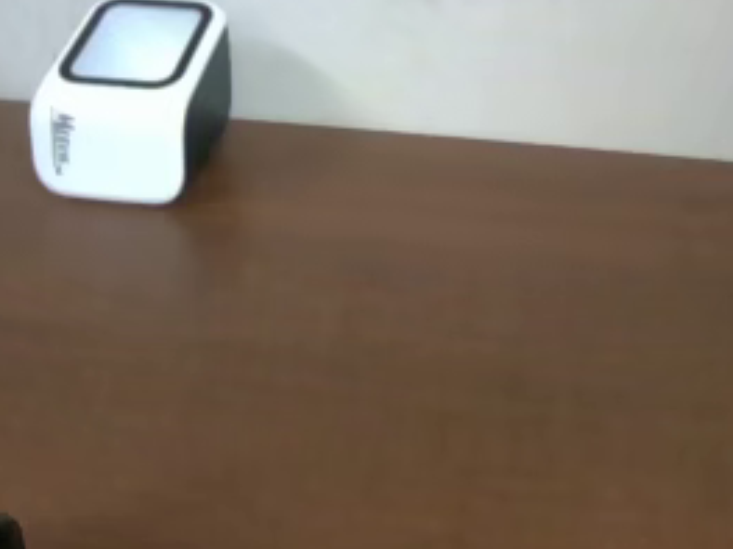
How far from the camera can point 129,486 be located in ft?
1.14

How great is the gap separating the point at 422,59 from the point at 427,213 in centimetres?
13.2

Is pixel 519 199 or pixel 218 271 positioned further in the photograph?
pixel 519 199

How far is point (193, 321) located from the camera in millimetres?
440

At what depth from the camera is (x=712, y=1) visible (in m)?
0.55

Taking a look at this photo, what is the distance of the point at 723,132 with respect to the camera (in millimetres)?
589

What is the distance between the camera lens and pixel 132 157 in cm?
52.5

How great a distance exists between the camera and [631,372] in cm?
40.2

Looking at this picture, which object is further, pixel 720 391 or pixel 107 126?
pixel 107 126

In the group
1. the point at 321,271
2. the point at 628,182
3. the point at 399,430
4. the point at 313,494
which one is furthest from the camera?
the point at 628,182

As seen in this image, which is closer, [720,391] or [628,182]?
[720,391]

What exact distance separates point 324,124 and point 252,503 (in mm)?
363

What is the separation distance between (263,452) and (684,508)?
0.16 m

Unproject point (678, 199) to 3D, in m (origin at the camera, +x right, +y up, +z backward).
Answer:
(0.197, 0.047, -0.550)

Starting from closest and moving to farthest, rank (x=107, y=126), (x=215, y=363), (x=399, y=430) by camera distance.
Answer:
1. (x=399, y=430)
2. (x=215, y=363)
3. (x=107, y=126)

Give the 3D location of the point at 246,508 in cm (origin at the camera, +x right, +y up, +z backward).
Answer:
(-4.2, -8.4, -33.7)

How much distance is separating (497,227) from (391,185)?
0.265 feet

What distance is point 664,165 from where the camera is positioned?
591 mm

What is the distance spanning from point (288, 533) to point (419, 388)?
0.09 metres

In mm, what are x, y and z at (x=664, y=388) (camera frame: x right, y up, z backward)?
(132, -51, -390)

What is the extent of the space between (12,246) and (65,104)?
0.280 ft

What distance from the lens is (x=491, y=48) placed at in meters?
0.59

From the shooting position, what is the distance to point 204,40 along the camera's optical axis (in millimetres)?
553
